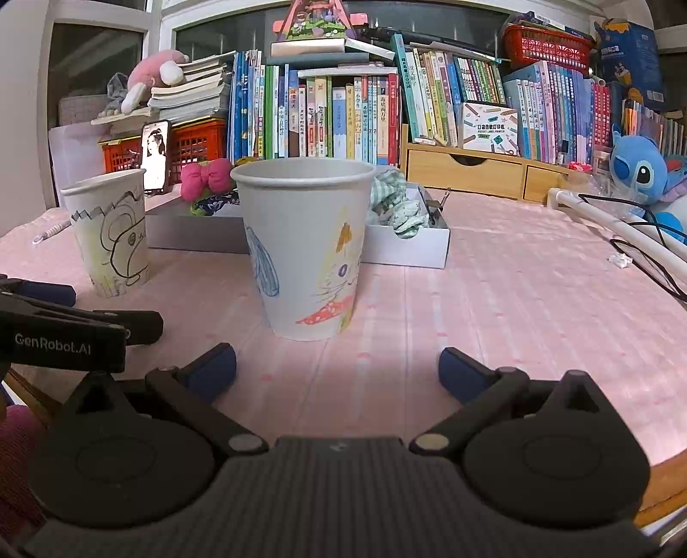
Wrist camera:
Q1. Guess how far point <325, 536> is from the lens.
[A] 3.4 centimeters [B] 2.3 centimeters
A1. A

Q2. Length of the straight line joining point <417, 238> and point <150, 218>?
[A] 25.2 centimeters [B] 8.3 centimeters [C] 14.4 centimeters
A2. A

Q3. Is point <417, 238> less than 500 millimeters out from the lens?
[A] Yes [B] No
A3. A

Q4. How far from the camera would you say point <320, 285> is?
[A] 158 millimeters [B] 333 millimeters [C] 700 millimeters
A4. A

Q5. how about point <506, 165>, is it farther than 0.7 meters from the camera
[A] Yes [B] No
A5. B

